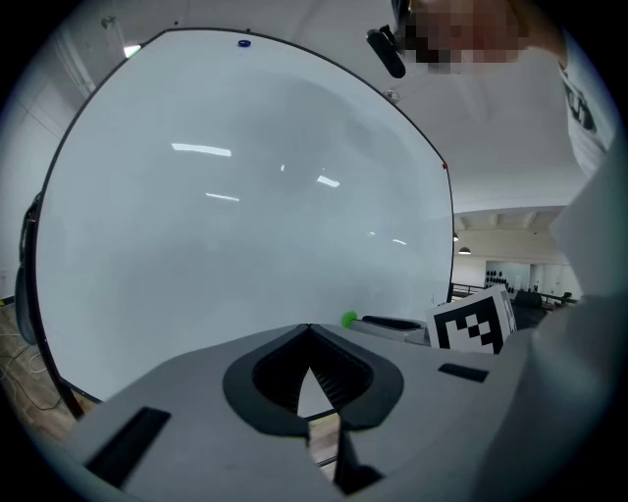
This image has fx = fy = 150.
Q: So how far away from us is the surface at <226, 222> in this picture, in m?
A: 0.160 metres.
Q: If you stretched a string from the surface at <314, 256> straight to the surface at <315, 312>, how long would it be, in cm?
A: 8.3 centimetres.
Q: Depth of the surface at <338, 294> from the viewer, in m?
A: 0.227 metres.
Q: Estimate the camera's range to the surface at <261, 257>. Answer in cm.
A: 17.8 centimetres.
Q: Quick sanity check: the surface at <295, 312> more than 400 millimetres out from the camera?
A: No.
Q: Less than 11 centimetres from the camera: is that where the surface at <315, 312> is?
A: No.
